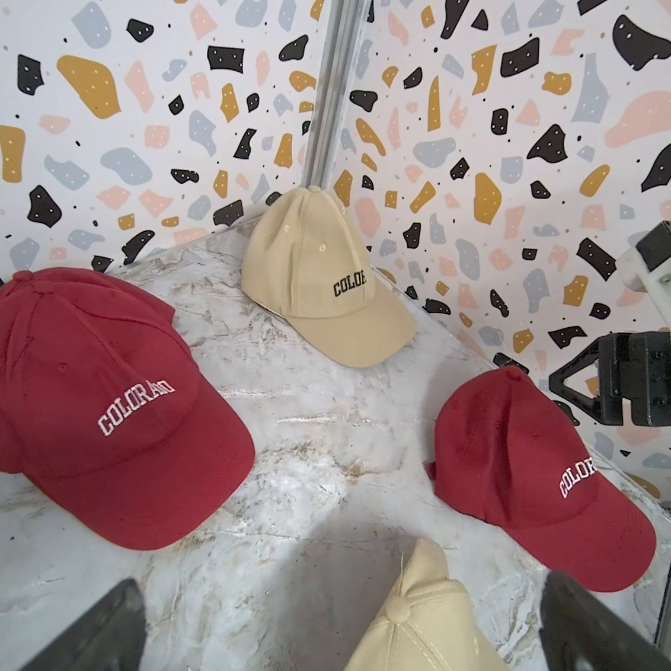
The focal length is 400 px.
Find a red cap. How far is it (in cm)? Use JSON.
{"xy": [83, 403], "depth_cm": 32.0}
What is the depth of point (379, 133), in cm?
59.0
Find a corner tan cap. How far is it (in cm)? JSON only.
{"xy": [309, 277], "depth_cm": 50.7}
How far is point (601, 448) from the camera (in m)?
0.595
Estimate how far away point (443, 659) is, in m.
0.246
